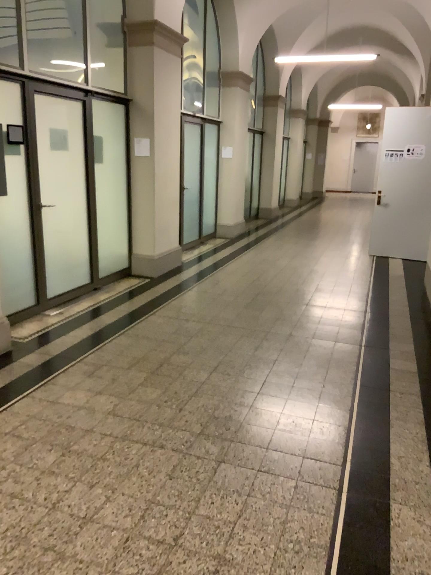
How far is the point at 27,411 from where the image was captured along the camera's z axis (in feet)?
9.63

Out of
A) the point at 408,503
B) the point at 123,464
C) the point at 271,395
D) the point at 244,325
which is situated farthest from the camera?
the point at 244,325

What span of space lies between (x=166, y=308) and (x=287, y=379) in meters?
1.82

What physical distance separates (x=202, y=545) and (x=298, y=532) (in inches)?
16.6

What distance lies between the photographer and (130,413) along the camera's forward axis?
2.97 meters

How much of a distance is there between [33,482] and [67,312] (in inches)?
97.3

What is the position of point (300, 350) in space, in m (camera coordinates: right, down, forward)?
(0.72, 0.57, 3.99)

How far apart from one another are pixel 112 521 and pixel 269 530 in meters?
0.68

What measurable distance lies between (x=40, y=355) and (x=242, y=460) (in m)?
1.96

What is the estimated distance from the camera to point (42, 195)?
4602 millimetres

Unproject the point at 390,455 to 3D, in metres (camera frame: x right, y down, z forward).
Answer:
(0.96, 0.95, 2.63)

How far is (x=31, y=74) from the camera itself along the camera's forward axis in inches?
169

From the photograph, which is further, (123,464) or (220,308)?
(220,308)

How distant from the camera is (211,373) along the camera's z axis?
3.56 m

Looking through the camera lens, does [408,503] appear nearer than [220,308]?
Yes

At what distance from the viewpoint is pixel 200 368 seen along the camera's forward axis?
3.62m

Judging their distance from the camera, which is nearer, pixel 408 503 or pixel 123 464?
pixel 408 503

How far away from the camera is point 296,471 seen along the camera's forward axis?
2.46 m

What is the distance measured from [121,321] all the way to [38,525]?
2.55m

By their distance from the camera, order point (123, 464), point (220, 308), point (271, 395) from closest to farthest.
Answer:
point (123, 464)
point (271, 395)
point (220, 308)

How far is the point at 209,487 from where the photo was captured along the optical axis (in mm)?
2314

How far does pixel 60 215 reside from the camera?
4.89 meters

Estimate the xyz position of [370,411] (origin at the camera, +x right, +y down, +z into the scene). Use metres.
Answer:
(1.00, 0.83, 3.08)
